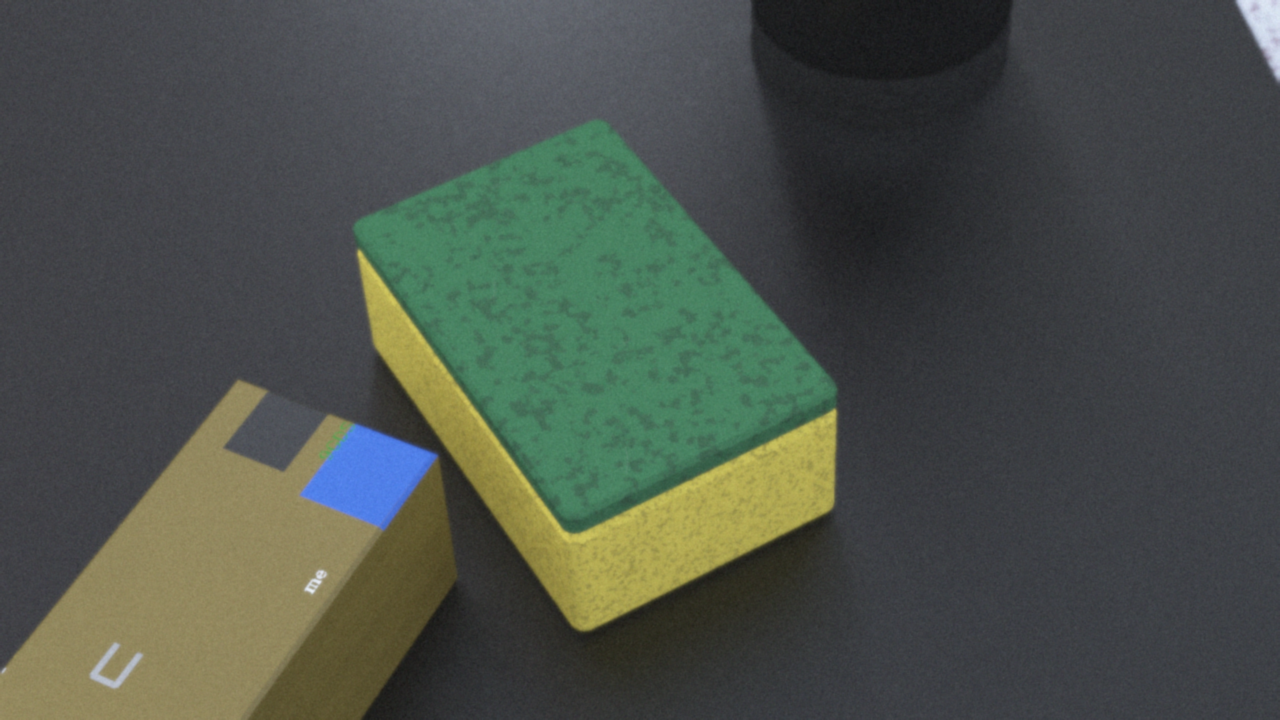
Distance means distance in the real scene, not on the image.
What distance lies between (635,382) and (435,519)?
4.5 cm

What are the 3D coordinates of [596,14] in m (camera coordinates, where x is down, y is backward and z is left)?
(-0.083, -0.582, 0.010)

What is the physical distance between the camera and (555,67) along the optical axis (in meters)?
0.570

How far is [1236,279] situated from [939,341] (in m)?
0.066

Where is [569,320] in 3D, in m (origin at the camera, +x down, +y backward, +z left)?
(-0.008, -0.465, 0.013)

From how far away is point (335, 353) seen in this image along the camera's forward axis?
0.512 meters

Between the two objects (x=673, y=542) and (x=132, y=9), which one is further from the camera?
(x=132, y=9)

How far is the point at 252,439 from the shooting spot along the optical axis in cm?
44.6

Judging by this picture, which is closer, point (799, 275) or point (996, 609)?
point (996, 609)

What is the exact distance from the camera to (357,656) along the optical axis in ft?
1.440

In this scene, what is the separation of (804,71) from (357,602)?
0.591 ft

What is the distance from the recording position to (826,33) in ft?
1.752

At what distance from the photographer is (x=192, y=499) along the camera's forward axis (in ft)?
1.434

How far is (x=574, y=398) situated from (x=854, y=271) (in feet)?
0.310

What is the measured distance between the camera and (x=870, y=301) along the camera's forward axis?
20.30 inches

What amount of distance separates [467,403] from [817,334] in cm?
8.6

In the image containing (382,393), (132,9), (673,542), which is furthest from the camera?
(132,9)

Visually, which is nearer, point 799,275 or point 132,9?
point 799,275

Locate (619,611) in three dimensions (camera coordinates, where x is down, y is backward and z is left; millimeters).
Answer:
(48, -460, 4)

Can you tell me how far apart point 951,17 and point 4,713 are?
25.1 centimetres

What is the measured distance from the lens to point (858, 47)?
533mm

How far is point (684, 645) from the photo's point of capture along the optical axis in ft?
1.504

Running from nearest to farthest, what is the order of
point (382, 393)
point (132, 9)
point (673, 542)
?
1. point (673, 542)
2. point (382, 393)
3. point (132, 9)
